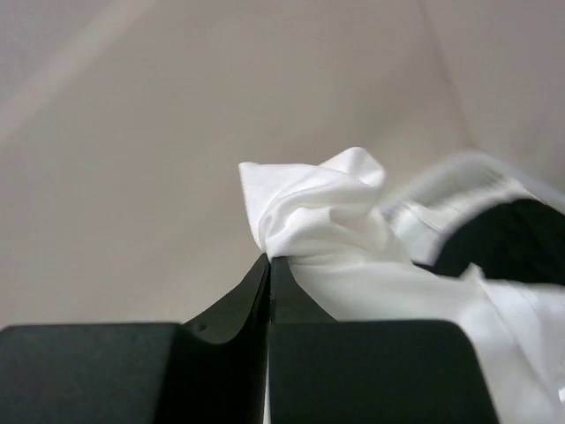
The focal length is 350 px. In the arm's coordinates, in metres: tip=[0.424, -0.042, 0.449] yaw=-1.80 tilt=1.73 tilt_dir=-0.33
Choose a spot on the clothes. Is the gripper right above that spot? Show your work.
Clothes: pixel (318, 212)
Going straight down, the gripper lands at: (272, 260)
Gap right in the picture ≈ 0.027 m
Gap up in the picture ≈ 0.005 m
Picture right, in the arm's axes = (cos(yaw), sin(yaw)) = (cos(-1.80), sin(-1.80)) = (-0.227, -0.974)
Picture up, in the arm's axes = (-sin(yaw), cos(yaw)) = (0.974, -0.227)
Move = gap right × picture right + gap up × picture up = 0.027 × (-0.227, -0.974) + 0.005 × (0.974, -0.227) = (-0.001, -0.027) m
Goal = tip + move = (0.424, -0.042) + (-0.001, -0.027) = (0.423, -0.069) m
Length of the move = √((-0.001)² + (-0.027)²) = 0.027 m
Lined up (within 0.02 m)? 0.027 ≥ 0.02, so no
